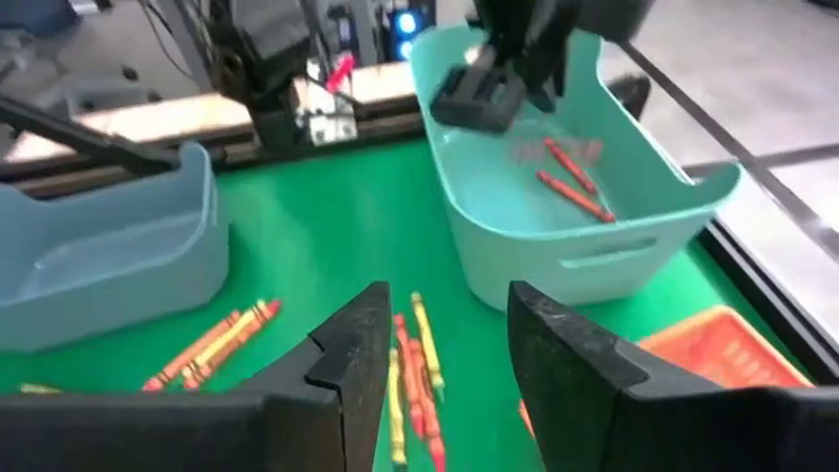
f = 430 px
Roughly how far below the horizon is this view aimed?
50°.
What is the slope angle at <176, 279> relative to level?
83°.
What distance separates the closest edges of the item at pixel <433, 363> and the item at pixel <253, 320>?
4.4 inches.
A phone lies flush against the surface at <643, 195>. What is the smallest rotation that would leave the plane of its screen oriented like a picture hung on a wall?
5°.
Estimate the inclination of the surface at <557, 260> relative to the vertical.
8°.
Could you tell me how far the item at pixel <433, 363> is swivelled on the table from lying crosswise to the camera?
78°.
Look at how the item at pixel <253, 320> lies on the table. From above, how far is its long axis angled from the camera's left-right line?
51°.
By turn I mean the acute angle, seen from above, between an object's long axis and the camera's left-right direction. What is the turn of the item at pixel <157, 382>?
49°.
